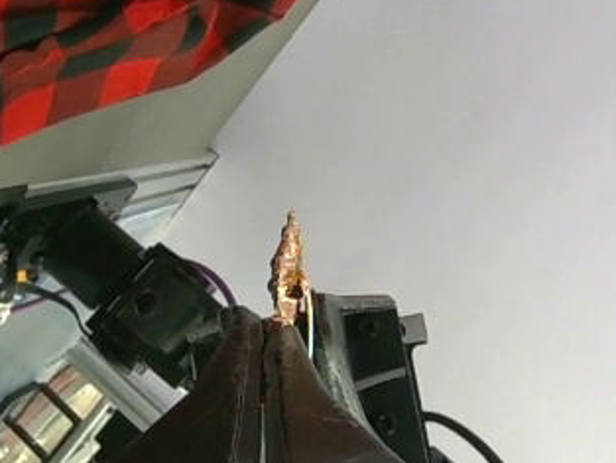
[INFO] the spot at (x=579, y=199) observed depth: 0.778 m
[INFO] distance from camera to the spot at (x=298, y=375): 0.111 m
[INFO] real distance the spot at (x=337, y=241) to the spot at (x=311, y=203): 0.049 m
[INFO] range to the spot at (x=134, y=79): 0.451 m
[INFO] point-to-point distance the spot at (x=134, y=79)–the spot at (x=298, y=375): 0.372 m
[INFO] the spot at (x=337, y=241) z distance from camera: 0.836 m
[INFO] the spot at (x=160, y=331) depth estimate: 0.529 m
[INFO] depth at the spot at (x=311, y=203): 0.836 m
